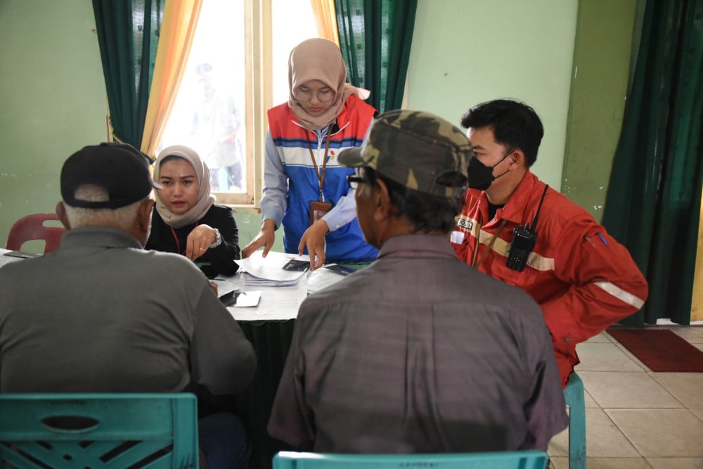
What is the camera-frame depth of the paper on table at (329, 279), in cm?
183.6
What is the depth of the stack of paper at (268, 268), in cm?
197.3
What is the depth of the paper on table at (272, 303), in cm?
161.1
